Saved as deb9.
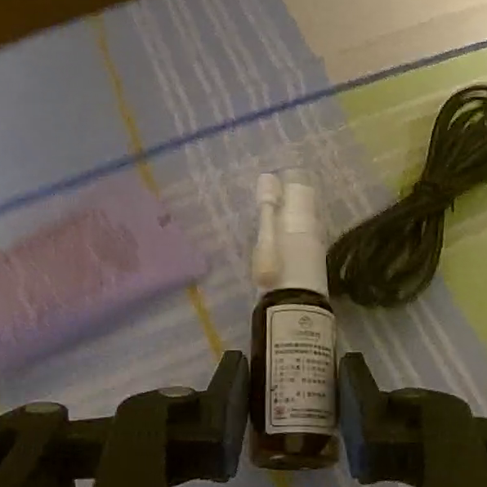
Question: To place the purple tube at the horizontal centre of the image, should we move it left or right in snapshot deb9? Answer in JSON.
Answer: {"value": "right"}

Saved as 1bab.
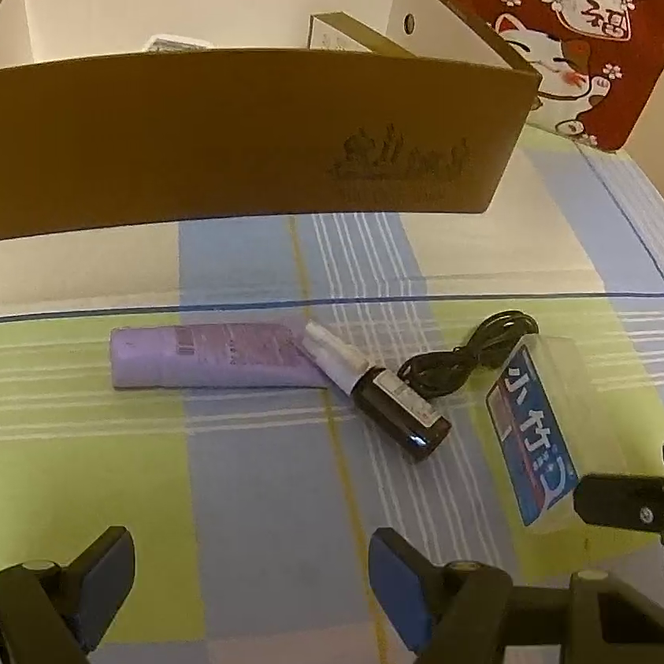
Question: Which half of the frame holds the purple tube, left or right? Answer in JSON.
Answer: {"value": "left"}

